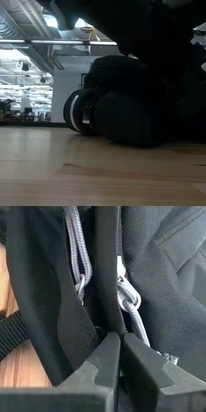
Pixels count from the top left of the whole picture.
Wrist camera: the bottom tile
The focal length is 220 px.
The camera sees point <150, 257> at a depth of six inches.
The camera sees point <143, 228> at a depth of five inches.
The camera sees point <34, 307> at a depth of five inches.
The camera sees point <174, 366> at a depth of three inches.
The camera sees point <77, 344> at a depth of four inches.
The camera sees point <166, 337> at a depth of six inches.
